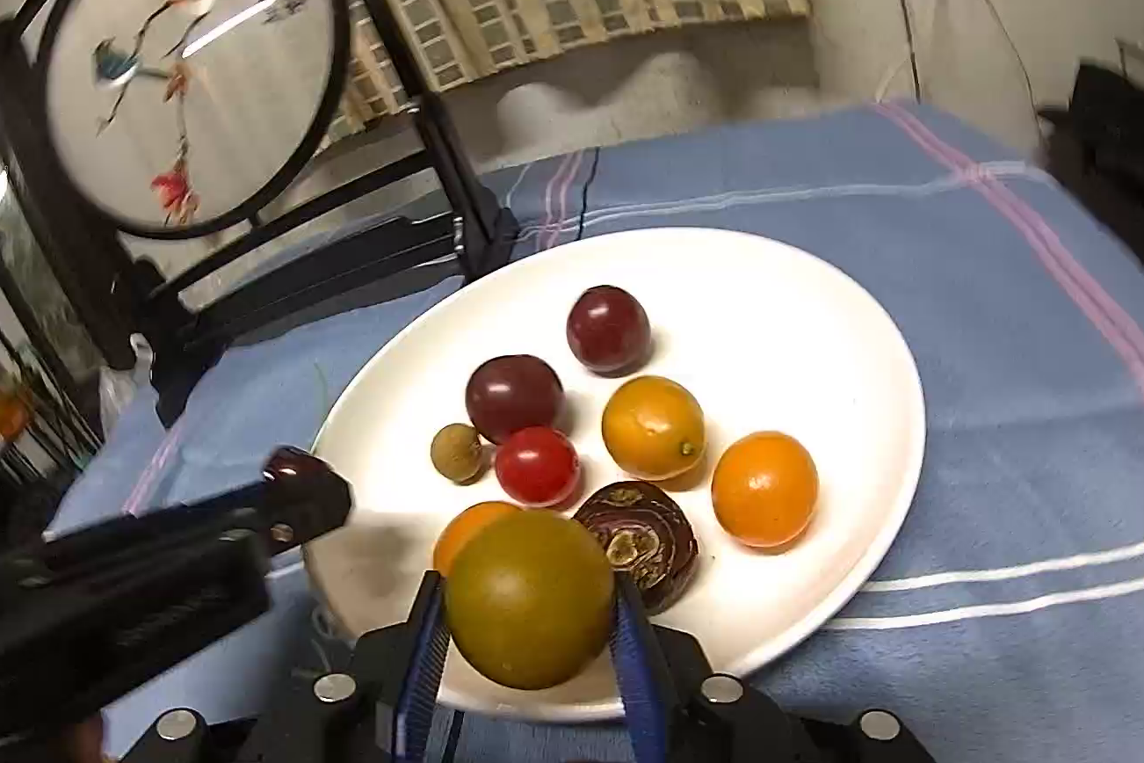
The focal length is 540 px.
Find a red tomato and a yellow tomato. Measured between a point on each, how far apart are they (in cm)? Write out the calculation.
Red tomato: at (539, 465), depth: about 19.1 cm
Yellow tomato: at (653, 428), depth: about 17.6 cm
Gap across the image: about 4.0 cm
Depth gap = 19.1 - 17.6 = 1.5 cm
Distance = sqrt(gap across the image^2 + depth gap^2) = sqrt(4.0^2 + 1.5^2) = 4.3 cm
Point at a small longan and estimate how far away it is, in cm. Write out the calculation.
Pixel: (457, 452)
Edges: (440, 430), (478, 480)
Size in the image = sqrt((478 - 440)^2 + (480 - 430)^2) = 63 px
True size: about 2.6 cm
Distance from the camera = focal length * true size / size in the image = 540 * 2.6 / 63 = 22.3 cm
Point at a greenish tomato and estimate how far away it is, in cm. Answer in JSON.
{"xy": [530, 599], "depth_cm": 9.9}
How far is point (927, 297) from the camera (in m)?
0.21
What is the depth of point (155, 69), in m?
0.26
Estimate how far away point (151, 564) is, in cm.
8.4
